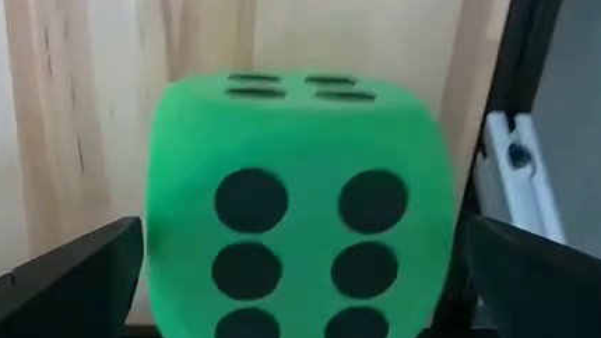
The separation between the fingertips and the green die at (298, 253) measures 0.6 centimetres.
